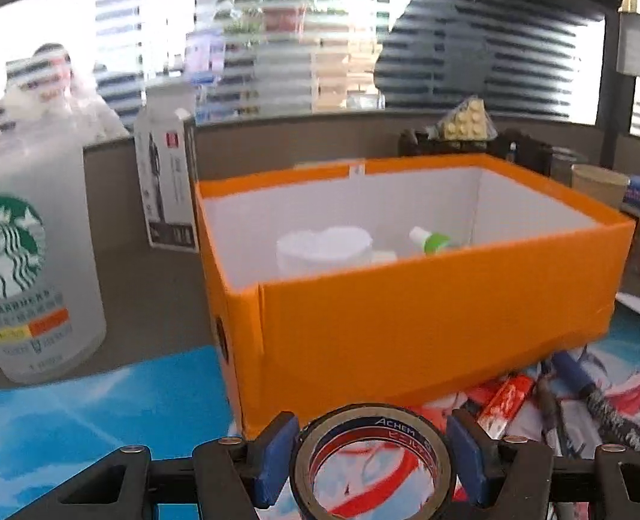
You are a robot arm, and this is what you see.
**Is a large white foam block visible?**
no

**Please report the distance between the lens and pixel (156, 245). Report lengths in meters. Tell me briefly.**
In camera coordinates, pixel (156, 245) has a depth of 0.51 m.

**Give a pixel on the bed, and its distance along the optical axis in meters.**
I'd need a view that shows the bed, and this one doesn't.

**what is distance of pixel (385, 336) to the camera
Report lengths in meters. Tell me briefly.**
The z-distance from the camera to pixel (385, 336) is 0.22 m.

**Locate an open orange box with one point.**
(435, 312)

